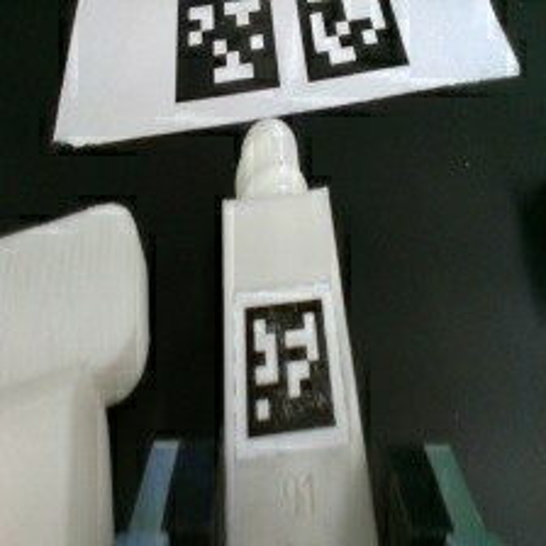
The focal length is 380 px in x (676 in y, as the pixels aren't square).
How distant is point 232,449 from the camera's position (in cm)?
7.6

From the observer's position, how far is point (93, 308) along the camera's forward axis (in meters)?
0.114

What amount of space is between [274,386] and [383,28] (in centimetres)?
14.9

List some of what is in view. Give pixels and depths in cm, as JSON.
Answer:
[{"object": "marker board", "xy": [269, 62], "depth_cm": 18.5}, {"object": "chunky white post", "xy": [288, 269], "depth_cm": 9.1}]

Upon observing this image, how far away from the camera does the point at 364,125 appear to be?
0.169 meters

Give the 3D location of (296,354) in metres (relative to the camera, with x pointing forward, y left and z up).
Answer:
(0.082, -0.004, -0.010)

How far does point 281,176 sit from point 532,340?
9.2 cm

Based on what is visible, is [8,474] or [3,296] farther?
[3,296]

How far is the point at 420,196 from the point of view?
154mm

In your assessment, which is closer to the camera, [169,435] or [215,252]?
[169,435]

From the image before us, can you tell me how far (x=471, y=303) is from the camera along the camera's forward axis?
13.6 cm

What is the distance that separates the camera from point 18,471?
87 mm

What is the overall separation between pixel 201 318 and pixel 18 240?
0.059 metres

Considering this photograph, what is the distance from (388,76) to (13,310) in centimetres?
15.6

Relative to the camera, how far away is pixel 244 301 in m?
0.088

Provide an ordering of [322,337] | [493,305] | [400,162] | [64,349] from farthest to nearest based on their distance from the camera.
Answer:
[400,162] → [493,305] → [64,349] → [322,337]

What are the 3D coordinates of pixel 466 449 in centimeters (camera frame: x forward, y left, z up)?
(11.8, -5.8, -3.1)

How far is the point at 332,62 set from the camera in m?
0.184
